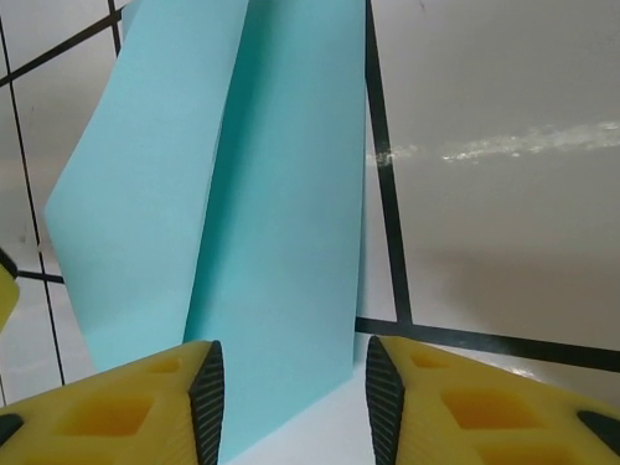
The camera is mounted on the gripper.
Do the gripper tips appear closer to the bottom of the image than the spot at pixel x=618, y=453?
Nope.

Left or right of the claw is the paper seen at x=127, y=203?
Should be left.

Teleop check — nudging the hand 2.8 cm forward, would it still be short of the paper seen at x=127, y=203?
yep

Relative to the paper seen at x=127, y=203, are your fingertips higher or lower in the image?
The fingertips are lower in the image.

